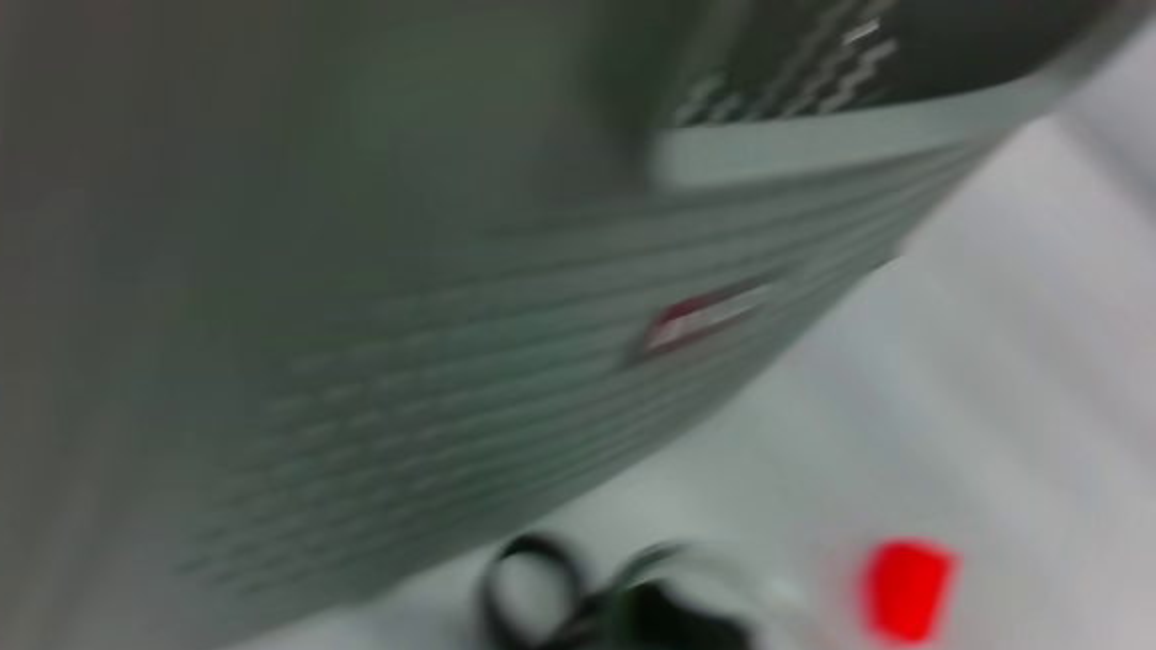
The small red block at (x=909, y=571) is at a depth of 40 centimetres.
